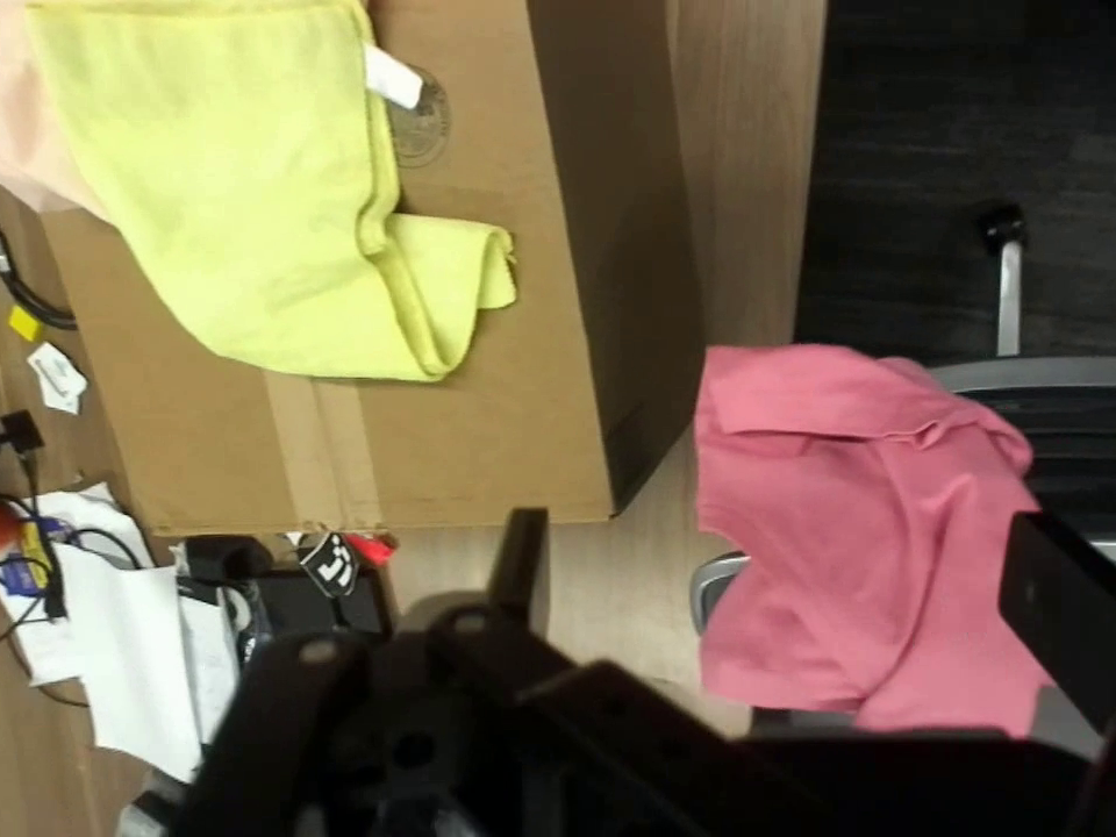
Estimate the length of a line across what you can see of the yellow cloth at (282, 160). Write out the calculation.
Actual size ≈ 15.2 cm
Opposite edges: (136, 255), (379, 98)
Size in the image = √((379 - 136)² + (255 - 98)²) = 289 px
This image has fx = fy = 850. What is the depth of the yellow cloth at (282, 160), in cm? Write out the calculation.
Distance from the camera = focal length · actual size / size in the image = 850 · 15.2 / 289 = 44.7 cm
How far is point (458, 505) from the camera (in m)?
0.51
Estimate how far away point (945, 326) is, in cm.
132.3
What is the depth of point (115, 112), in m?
0.43
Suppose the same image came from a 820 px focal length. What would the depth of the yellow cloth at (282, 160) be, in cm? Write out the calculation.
Distance from the camera = focal length · actual size / size in the image = 820 · 15.2 / 289 = 43.1 cm
